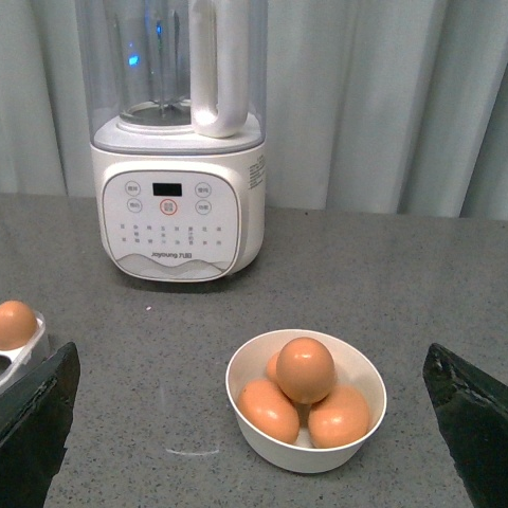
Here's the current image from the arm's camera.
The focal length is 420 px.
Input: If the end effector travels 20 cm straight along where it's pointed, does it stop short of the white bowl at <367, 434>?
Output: No
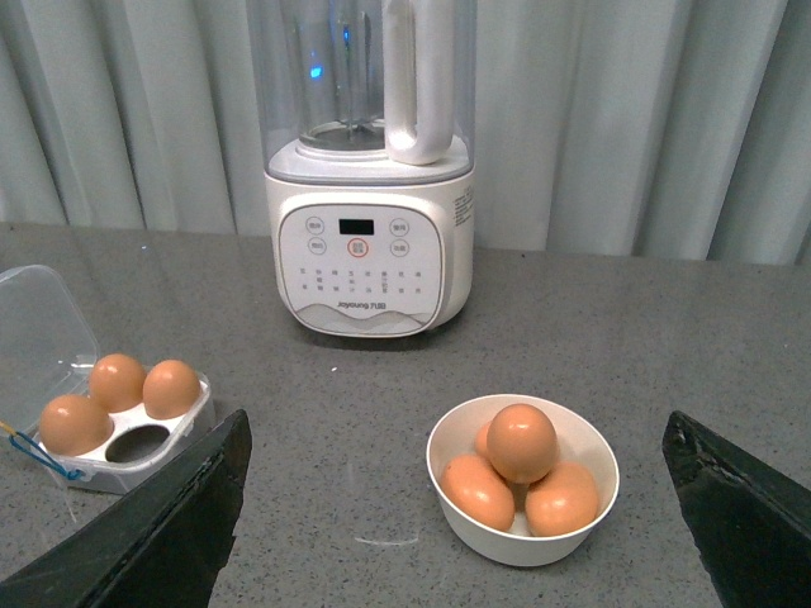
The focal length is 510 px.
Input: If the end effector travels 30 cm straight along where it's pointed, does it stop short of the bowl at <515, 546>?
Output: No
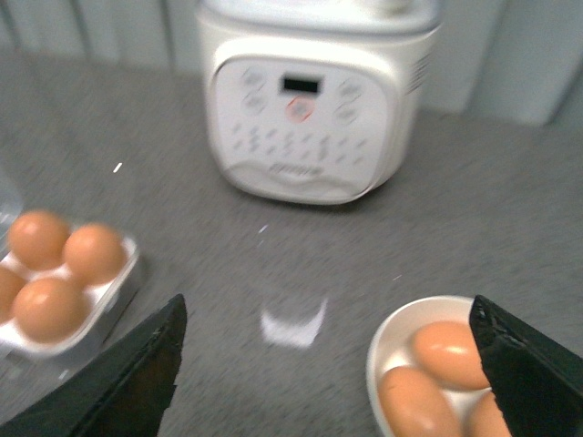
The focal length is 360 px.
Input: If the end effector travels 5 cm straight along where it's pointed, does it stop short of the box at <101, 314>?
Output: Yes
